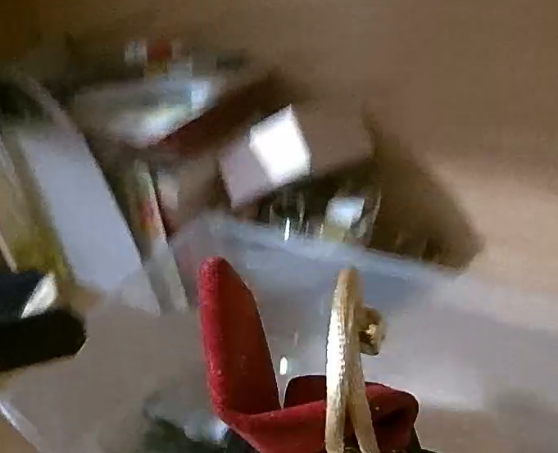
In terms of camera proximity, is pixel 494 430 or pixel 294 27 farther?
pixel 294 27

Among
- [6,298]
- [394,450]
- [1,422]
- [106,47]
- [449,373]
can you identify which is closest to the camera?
[394,450]

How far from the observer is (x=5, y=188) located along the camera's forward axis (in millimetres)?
372

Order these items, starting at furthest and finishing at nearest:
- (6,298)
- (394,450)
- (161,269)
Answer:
1. (161,269)
2. (6,298)
3. (394,450)

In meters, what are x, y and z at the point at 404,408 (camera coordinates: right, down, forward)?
(0.024, 0.035, 0.092)

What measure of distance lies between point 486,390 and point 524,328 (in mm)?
53

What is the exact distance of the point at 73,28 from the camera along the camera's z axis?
0.445 m

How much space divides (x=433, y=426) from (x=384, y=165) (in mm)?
179

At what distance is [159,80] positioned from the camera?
0.333 metres

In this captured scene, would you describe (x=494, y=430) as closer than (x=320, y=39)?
Yes

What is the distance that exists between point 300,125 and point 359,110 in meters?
0.066

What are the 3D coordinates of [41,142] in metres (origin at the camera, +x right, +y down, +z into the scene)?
(-0.171, -0.064, 0.335)

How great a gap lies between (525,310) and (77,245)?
33.0cm

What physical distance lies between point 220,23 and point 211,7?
0.045 feet

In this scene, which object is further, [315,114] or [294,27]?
[294,27]

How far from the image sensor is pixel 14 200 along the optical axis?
380 millimetres

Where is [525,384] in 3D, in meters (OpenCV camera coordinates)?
(0.121, 0.075, 0.219)

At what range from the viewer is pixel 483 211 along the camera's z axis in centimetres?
31.2

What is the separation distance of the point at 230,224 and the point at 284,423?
20.9 centimetres

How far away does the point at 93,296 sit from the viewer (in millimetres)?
404

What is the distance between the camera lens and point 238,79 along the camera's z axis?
32.3cm

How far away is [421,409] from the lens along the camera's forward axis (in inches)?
9.30

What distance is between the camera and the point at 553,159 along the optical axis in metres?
0.265
